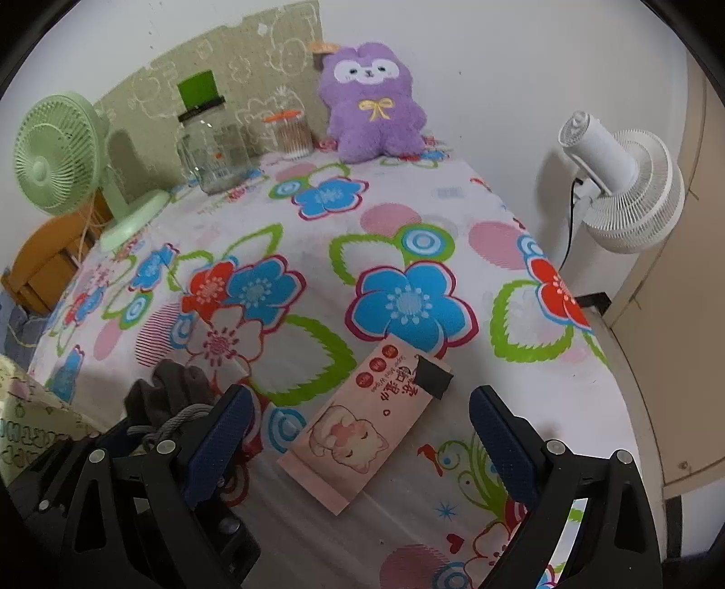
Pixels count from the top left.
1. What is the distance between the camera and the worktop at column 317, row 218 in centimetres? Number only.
25.3
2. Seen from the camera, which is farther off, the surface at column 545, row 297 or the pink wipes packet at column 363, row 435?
surface at column 545, row 297
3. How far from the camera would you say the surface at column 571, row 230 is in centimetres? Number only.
41.9
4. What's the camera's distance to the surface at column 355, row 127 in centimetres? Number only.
30.1
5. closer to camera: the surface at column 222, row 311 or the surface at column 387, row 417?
surface at column 387, row 417
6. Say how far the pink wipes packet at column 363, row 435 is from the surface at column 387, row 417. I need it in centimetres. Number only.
1.4
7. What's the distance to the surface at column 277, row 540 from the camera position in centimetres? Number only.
9.5
